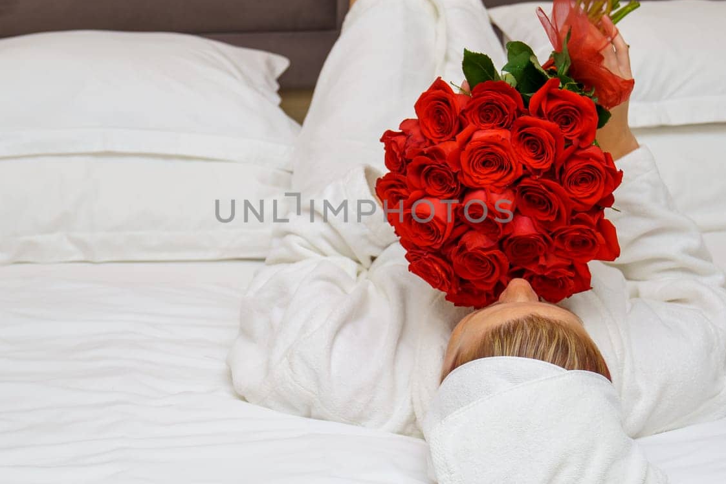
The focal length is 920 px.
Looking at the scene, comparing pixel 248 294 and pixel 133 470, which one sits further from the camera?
pixel 248 294

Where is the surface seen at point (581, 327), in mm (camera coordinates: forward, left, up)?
(1003, -238, -92)

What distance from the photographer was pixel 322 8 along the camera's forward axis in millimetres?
2261

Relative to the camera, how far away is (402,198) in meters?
1.10

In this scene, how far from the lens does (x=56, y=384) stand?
4.07 feet

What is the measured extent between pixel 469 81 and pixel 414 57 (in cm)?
65

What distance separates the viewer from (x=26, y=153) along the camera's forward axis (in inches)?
67.1

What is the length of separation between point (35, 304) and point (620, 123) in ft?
3.18

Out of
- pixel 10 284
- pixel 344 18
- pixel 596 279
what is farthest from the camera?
pixel 344 18

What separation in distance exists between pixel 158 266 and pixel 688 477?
1.05m

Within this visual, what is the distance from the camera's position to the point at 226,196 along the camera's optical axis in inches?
67.8

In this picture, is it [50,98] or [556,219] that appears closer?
[556,219]

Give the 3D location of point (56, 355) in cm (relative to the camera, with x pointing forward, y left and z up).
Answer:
(134, 44, -16)

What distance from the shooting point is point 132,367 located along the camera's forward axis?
4.23ft

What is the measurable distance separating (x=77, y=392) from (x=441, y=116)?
0.60 meters

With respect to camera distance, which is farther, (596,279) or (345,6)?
(345,6)

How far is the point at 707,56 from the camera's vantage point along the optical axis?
72.7 inches

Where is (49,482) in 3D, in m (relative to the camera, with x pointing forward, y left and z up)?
(1.01, 0.34, -0.26)

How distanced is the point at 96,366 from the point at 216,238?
476 millimetres

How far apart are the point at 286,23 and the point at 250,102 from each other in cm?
49

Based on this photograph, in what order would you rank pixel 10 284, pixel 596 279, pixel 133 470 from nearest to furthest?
pixel 133 470 → pixel 596 279 → pixel 10 284

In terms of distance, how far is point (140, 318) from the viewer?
4.76 ft

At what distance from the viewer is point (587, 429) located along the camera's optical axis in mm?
840
